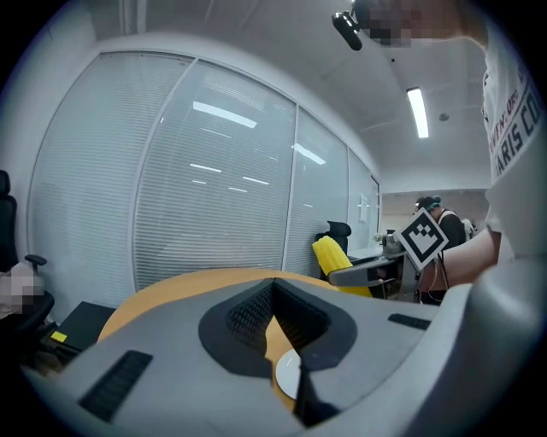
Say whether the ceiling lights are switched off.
No, they are on.
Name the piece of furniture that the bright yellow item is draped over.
a chair
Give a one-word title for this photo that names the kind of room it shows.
Office
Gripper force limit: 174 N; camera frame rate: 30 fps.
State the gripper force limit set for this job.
174 N
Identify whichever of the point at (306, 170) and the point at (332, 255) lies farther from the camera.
the point at (306, 170)
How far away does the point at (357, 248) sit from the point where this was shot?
roughly 75.6 inches
